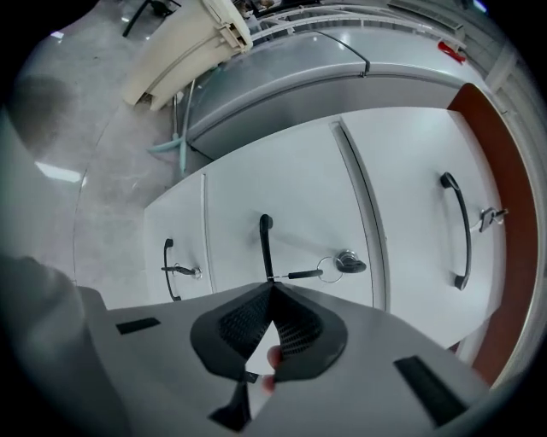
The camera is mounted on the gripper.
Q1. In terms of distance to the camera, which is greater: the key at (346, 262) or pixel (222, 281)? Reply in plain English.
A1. Pixel (222, 281) lies farther out.

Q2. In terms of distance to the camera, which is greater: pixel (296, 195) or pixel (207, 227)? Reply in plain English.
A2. Pixel (207, 227) lies farther out.

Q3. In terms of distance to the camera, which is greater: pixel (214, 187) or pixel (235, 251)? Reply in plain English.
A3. Pixel (214, 187) lies farther out.

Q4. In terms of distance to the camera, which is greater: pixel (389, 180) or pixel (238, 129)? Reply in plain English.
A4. Pixel (238, 129) lies farther out.

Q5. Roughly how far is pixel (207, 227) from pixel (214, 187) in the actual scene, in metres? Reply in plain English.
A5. I'd say 0.056 metres.

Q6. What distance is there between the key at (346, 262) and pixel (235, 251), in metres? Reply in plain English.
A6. 0.114 metres

